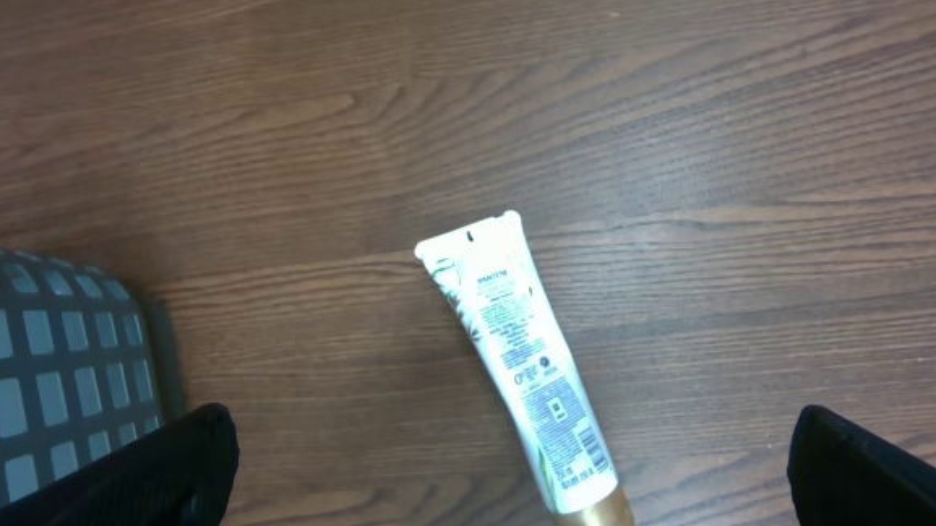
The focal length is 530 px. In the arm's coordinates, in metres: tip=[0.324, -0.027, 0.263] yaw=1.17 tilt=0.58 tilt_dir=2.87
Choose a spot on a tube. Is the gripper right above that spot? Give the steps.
Tube: pixel (476, 260)
Where the gripper would land: (534, 347)
Gap right in the image ≈ -0.038 m
Gap up in the image ≈ 0.054 m
Image right, in the arm's axes = (cos(yaw), sin(yaw)) = (cos(1.17), sin(1.17)) = (0.390, 0.921)
Image up, in the arm's axes = (-sin(yaw), cos(yaw)) = (-0.921, 0.390)
Move = gap right * image right + gap up * image up = -0.038 * (0.390, 0.921) + 0.054 * (-0.921, 0.390) = (-0.065, -0.014) m
Target = tip + move = (0.324, -0.027) + (-0.065, -0.014) = (0.259, -0.041) m
Length of the move = sqrt((-0.065)^2 + (-0.014)^2) = 0.066 m
Lined up (within 0.02 m)? 0.066 >= 0.02, so no
